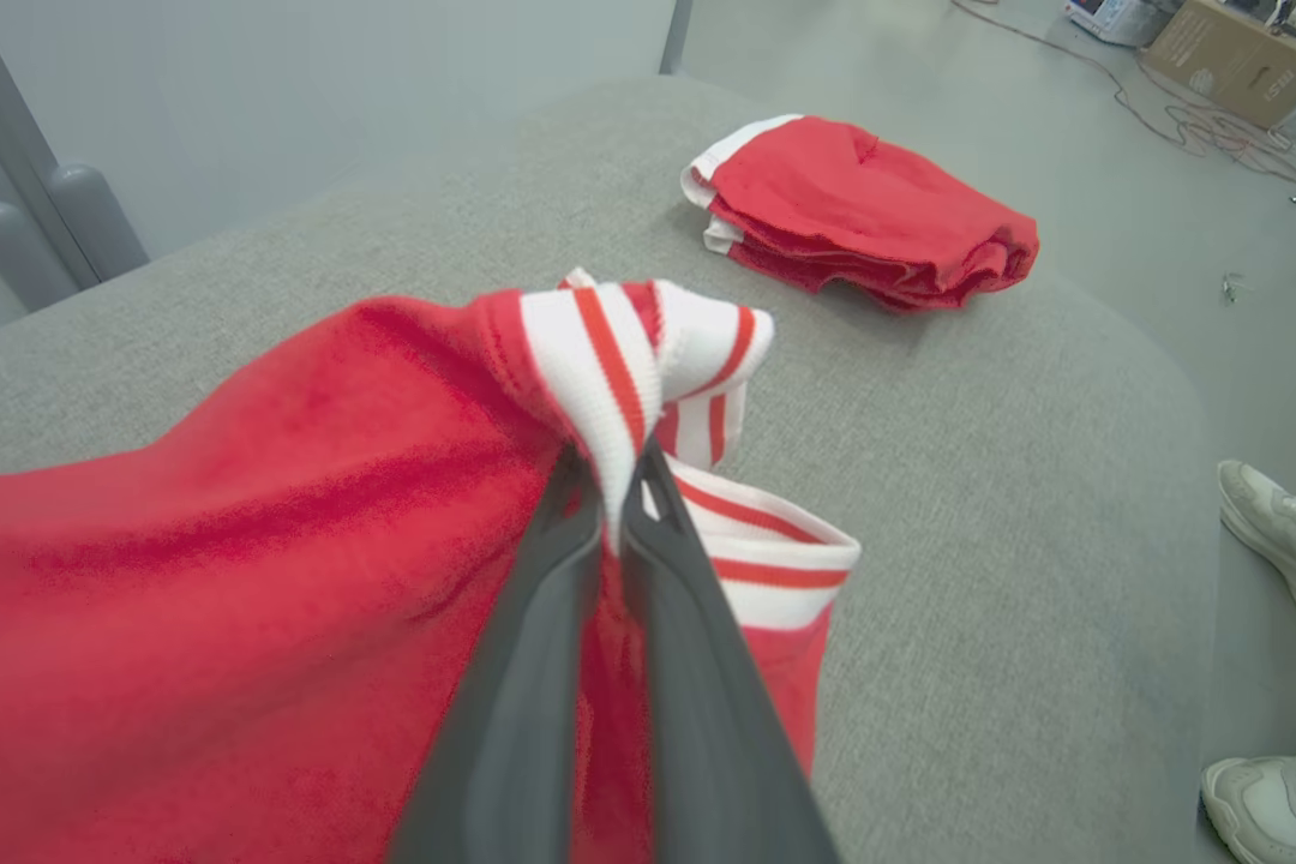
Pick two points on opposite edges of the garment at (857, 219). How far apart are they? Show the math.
True size ≈ 16.9 cm
Edge pixels: (700, 156), (1015, 282)
Size in the image = √((1015 - 700)² + (282 - 156)²) = 339 px
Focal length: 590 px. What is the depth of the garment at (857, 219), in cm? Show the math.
Depth = focal length · true size / size in the image = 590 · 16.9 / 339 = 29.4 cm
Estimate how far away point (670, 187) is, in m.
0.339
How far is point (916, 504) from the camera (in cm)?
23.3
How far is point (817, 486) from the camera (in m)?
0.227
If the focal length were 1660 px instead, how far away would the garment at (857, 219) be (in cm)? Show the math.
Depth = focal length · true size / size in the image = 1660 · 16.9 / 339 = 82.8 cm
